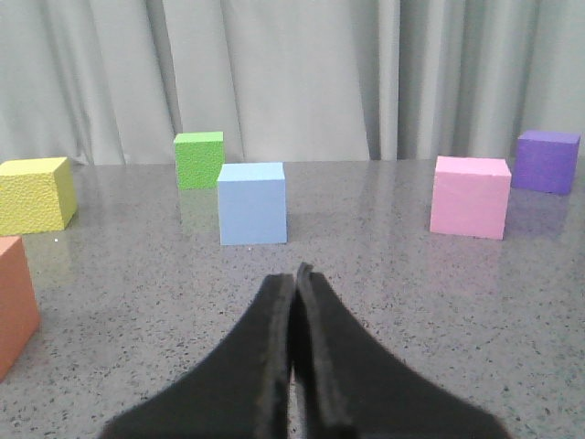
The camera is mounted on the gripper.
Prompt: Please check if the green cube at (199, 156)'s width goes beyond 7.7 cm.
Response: no

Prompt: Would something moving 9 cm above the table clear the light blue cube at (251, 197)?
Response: yes

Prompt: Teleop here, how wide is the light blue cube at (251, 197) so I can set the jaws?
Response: roughly 5.9 cm

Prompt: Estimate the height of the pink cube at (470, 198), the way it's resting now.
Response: I'd say 6.0 cm.

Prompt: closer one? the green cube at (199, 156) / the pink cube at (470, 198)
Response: The pink cube is the nearer one.

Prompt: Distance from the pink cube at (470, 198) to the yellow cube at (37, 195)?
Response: It's about 40.7 cm.

